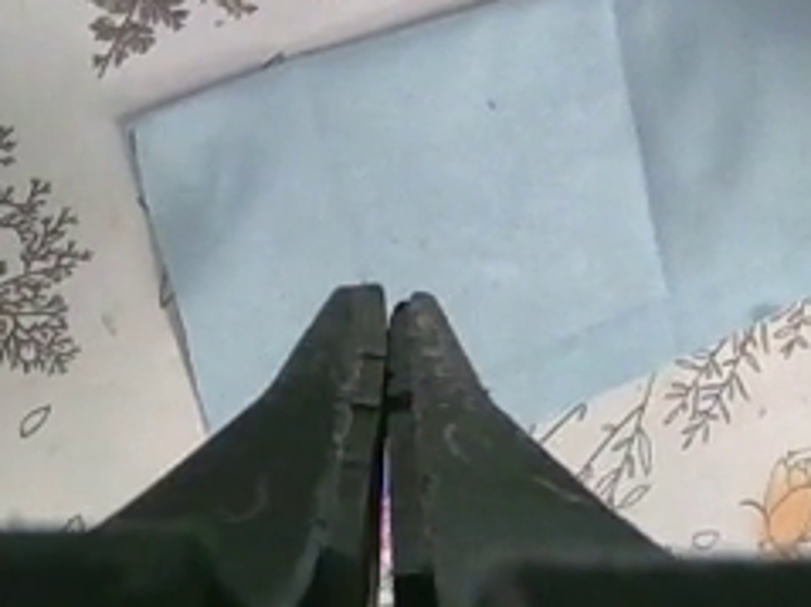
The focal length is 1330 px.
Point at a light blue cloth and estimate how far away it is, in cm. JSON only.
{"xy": [632, 164], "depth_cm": 23.7}
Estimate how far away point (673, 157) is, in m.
0.240
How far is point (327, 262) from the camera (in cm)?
21.5
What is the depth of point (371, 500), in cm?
9.3
